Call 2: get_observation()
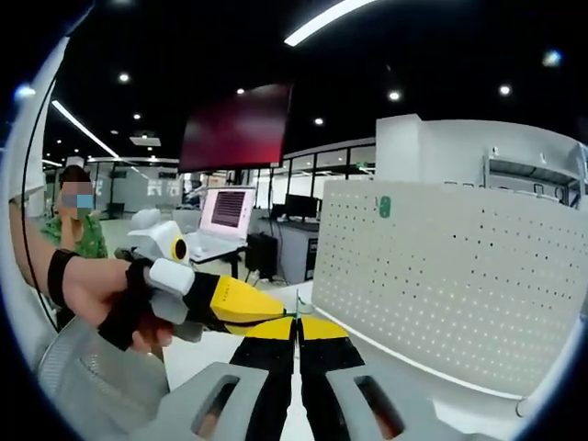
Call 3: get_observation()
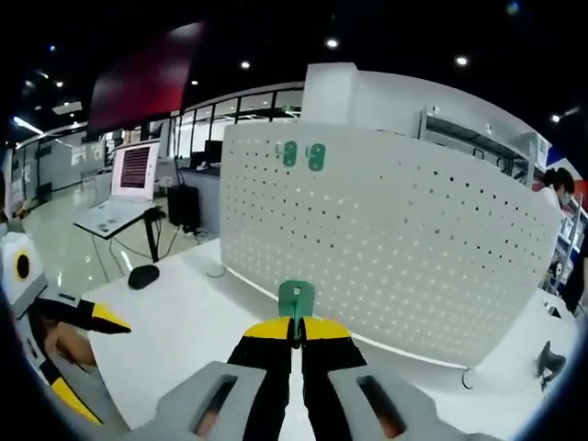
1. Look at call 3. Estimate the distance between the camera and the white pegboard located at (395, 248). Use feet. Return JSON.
{"value_ft": 0.9}
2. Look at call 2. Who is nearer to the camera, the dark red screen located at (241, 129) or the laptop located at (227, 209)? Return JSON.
{"value": "dark red screen"}
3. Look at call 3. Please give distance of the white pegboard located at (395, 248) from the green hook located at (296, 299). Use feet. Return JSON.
{"value_ft": 0.7}
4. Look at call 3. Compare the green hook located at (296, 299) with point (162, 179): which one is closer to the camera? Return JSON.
{"value": "green hook located at (296, 299)"}
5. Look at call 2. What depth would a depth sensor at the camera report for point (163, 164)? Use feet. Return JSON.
{"value_ft": 15.2}
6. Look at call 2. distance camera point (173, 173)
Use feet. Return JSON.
{"value_ft": 15.9}
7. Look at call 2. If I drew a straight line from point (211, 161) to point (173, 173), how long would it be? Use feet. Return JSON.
{"value_ft": 18.1}
